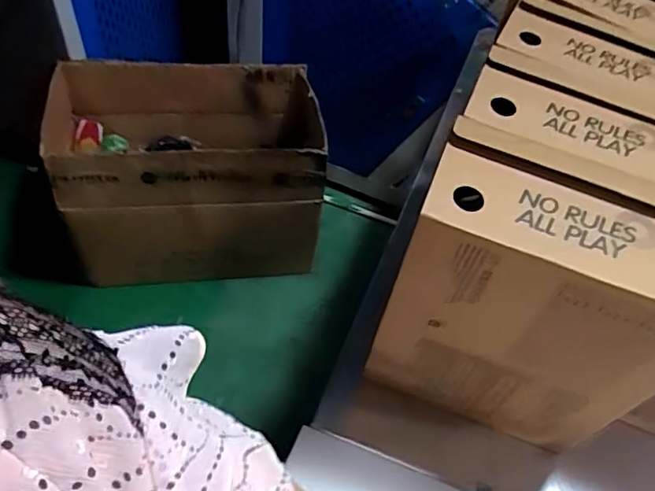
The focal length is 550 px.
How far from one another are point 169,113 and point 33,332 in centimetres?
135.4

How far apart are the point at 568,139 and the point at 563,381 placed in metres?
0.22

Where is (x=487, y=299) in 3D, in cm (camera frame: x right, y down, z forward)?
(13.3, 4.5, 44.9)

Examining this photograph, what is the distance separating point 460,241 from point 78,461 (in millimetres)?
294

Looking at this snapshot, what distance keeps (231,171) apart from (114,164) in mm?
243

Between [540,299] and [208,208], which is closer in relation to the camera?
[540,299]

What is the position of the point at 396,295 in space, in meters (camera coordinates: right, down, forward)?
(0.062, 0.045, 0.493)

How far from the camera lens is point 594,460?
2.281 ft

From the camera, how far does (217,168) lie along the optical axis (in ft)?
4.09

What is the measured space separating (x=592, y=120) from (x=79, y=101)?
4.161 ft

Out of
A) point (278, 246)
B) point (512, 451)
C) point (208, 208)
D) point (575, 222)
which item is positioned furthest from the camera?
point (278, 246)

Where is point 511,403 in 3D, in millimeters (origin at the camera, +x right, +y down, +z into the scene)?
(191, 164, 560)

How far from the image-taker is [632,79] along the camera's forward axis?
546 millimetres

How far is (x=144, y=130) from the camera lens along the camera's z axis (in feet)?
4.83

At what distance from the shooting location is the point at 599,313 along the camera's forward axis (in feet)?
1.34

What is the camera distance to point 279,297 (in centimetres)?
154.7

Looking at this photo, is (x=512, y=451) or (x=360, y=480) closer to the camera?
(x=360, y=480)

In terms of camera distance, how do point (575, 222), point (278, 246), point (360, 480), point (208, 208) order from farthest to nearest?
1. point (278, 246)
2. point (208, 208)
3. point (360, 480)
4. point (575, 222)

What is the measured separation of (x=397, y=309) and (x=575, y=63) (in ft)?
1.05

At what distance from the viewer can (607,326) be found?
418 mm

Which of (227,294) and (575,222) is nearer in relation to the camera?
(575,222)

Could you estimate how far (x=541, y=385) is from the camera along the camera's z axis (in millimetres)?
513

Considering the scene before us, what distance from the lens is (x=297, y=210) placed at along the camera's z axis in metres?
1.36
